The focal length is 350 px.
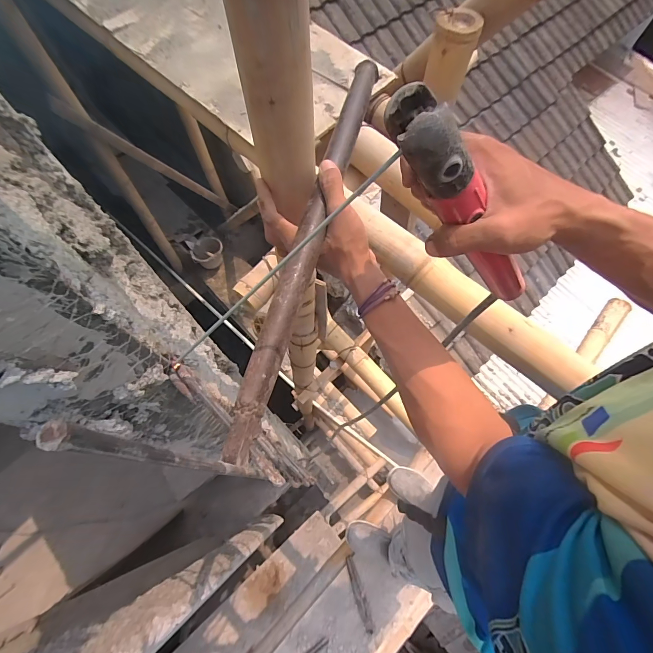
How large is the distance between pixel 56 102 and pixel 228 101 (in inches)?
59.41

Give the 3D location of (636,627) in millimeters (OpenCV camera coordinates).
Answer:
(82, 80, 92)

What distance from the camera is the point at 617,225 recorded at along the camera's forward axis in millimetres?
249

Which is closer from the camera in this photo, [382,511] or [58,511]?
[382,511]

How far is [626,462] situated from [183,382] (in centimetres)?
31.2

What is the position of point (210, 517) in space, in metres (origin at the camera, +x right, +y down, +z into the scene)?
(-0.676, 1.116, 2.016)

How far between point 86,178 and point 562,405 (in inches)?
102.61

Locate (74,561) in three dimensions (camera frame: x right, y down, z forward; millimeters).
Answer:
(-1325, 1239, 1817)

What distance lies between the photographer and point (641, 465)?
139mm

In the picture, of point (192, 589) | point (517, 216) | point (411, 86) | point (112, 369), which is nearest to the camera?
point (411, 86)

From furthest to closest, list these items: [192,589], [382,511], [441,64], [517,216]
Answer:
[382,511], [192,589], [441,64], [517,216]

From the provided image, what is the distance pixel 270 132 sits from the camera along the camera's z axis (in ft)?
1.026

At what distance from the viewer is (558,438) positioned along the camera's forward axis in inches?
7.54

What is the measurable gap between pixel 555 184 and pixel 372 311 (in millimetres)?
179

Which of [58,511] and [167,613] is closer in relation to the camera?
[167,613]

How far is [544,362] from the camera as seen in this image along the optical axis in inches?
19.87

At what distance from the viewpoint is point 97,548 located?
6.139 ft

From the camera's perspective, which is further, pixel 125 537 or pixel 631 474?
pixel 125 537

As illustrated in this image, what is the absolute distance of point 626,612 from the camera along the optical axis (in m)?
0.096

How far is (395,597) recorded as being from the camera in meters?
1.149

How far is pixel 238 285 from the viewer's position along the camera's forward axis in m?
0.629

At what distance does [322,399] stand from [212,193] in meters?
1.730

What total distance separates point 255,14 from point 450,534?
49.5cm
